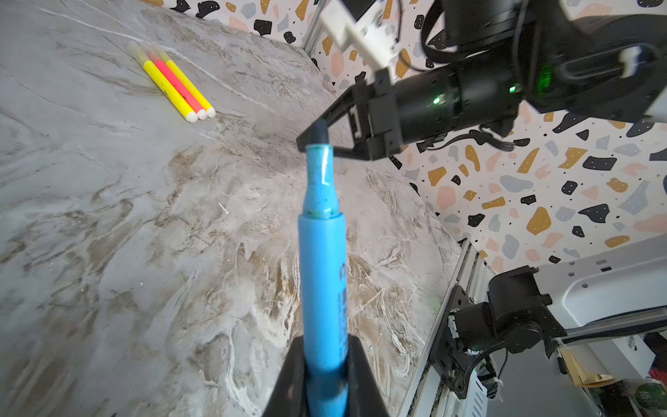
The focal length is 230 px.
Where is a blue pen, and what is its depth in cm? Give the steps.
Position in the image: (325, 367)
Edge pixels: (300, 269), (346, 267)
Apparent size = sqrt((346 - 300)**2 + (269 - 267)**2) = 46 px
Real size ~ 1.3 cm
Distance = focal length * real size / apparent size = 230 * 1.3 / 46 = 6.5 cm
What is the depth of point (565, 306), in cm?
28.8
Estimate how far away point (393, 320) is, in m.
0.349
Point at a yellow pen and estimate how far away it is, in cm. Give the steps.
Position in the image: (140, 55)
Edge pixels: (128, 43), (195, 121)
Apparent size = sqrt((195 - 128)**2 + (121 - 43)**2) = 103 px
Real size ~ 14.5 cm
Distance = focal length * real size / apparent size = 230 * 14.5 / 103 = 32.4 cm
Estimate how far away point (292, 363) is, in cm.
6.6
